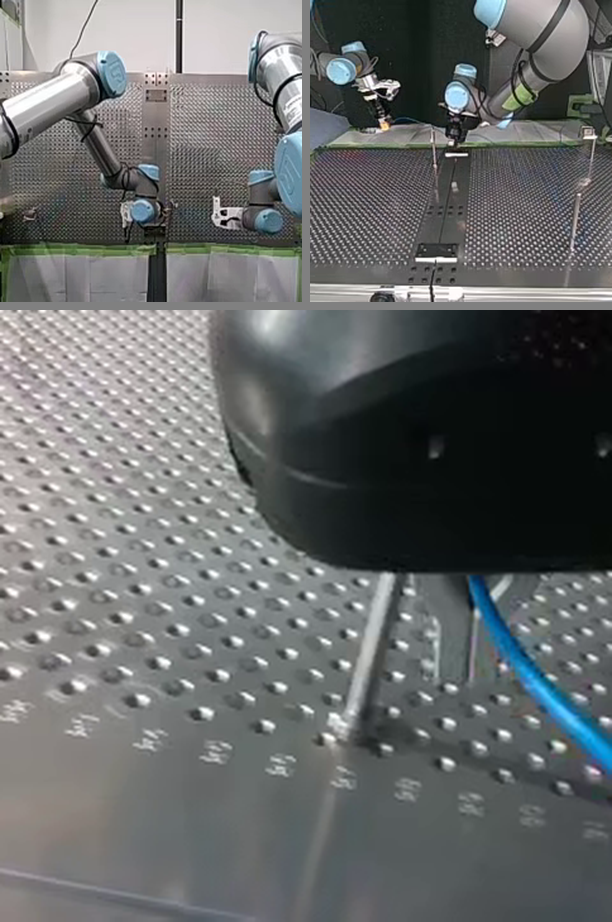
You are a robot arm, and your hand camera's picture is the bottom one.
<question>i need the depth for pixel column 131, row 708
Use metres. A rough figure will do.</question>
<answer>0.25 metres.</answer>
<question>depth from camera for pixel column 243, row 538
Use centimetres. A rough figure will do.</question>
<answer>35 centimetres.</answer>
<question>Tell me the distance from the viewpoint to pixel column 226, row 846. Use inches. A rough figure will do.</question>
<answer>8 inches.</answer>
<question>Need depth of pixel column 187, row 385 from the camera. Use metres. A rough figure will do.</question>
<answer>0.49 metres.</answer>
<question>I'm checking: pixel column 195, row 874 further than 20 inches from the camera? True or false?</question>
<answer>False.</answer>
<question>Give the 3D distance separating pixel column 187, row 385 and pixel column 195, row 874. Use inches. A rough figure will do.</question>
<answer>14 inches.</answer>
